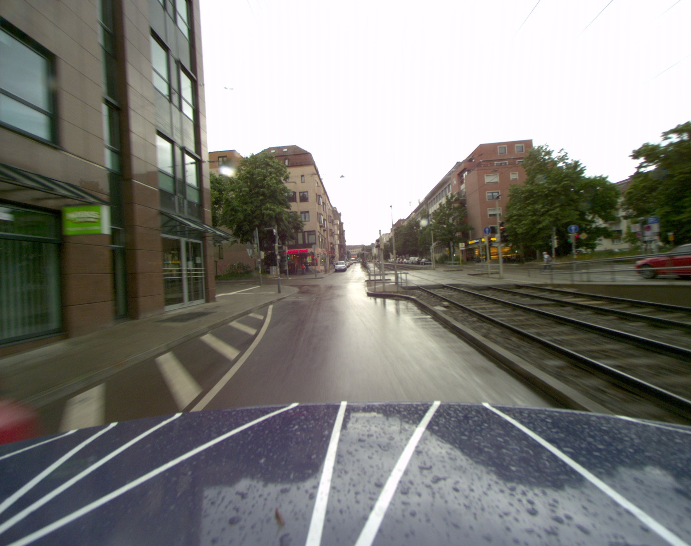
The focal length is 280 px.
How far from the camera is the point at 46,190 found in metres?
5.07

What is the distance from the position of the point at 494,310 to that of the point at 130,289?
37.3 feet

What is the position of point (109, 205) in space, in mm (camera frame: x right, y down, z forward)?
(-6238, -1795, 7207)

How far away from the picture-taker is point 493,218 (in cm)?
4408

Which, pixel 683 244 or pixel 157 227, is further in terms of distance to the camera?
pixel 683 244

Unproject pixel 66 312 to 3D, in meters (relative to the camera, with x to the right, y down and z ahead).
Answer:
(-5.79, 0.82, 5.73)

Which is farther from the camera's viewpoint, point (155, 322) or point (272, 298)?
point (272, 298)

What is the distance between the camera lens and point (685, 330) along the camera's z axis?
20.8 ft

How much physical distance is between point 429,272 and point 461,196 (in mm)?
23072

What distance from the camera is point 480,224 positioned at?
4469cm

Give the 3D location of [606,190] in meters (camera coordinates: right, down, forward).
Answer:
(33.21, -10.59, 34.84)

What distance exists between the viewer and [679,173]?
18786 millimetres

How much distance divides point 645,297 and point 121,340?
1433 cm

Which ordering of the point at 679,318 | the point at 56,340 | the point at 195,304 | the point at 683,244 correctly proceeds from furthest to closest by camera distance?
the point at 683,244
the point at 195,304
the point at 679,318
the point at 56,340

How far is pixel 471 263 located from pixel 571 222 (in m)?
19.5

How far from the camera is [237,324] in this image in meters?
8.33

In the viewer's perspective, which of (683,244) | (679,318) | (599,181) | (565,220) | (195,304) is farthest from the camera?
(683,244)

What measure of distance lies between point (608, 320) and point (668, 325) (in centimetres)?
125

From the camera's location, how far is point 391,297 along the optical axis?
517 inches

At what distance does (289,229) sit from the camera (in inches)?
1369

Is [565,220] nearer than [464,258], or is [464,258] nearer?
[565,220]

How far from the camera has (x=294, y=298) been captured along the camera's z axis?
14.6m

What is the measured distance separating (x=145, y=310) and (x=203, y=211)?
4919 millimetres
